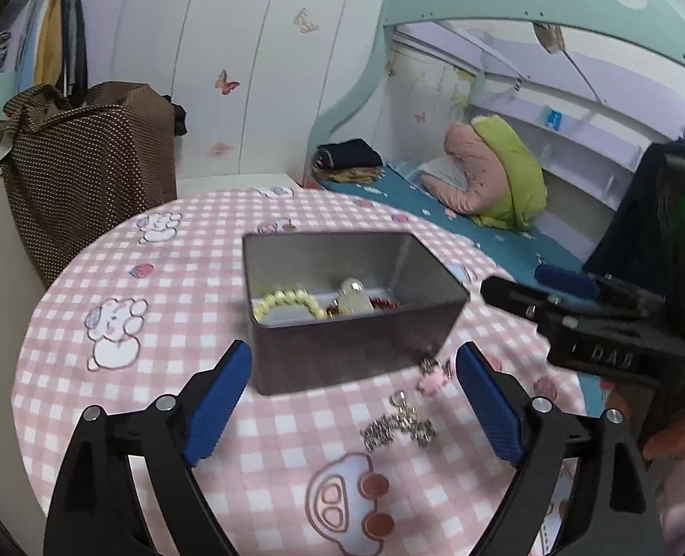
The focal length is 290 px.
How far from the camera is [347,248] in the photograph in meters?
0.238

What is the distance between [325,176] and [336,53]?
0.704 metres

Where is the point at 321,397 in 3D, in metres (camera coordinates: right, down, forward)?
(-0.014, 0.079, 0.181)

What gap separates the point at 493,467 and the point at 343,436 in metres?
0.105

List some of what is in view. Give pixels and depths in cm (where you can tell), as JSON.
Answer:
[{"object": "silver chain", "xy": [401, 427]}, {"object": "metal tin", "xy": [354, 339], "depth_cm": 16.3}]

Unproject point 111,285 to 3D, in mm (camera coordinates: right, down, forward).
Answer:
(-223, 10, 214)

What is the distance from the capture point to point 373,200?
4.190ft

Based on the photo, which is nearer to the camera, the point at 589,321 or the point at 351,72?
the point at 589,321

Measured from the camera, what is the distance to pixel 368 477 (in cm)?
13.8

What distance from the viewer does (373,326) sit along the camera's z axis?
0.162m

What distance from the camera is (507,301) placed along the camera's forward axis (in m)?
0.138

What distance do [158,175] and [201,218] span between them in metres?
0.629

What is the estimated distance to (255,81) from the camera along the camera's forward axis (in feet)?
3.733

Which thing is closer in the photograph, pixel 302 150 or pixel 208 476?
pixel 208 476

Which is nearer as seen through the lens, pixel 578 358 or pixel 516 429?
pixel 516 429

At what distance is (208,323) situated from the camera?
0.697 ft

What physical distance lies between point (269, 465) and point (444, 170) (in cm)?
158.3

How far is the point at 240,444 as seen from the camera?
0.466ft
